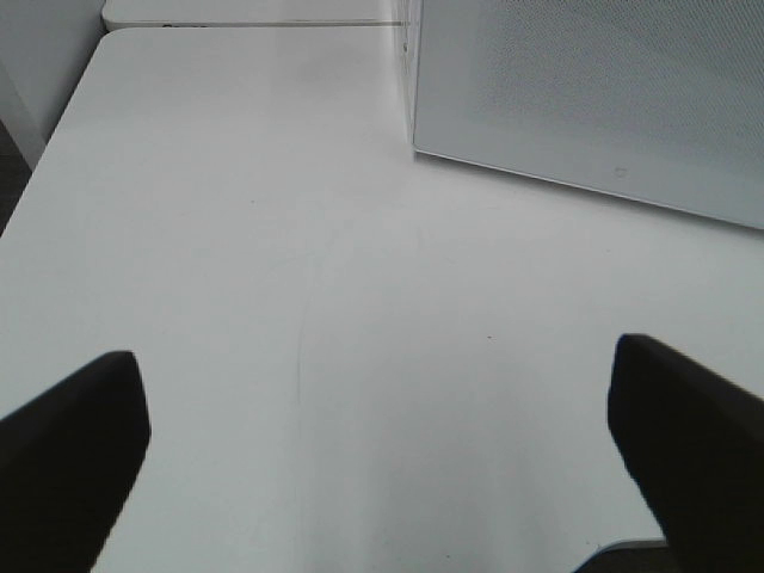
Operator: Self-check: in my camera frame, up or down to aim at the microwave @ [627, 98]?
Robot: Up
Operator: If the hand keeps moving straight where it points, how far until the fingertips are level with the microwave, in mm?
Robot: 345 mm
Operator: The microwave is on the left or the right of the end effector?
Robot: Right
